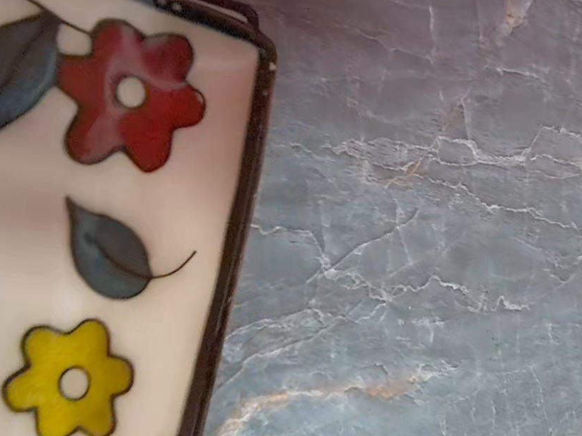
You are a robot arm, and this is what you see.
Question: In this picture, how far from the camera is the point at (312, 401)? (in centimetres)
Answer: 19.7

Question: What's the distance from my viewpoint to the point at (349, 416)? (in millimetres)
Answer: 198

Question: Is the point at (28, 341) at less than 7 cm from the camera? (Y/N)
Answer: N

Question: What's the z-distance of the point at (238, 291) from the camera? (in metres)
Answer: 0.196

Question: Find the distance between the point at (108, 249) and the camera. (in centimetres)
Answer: 15.6

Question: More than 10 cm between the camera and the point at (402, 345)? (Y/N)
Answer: Y

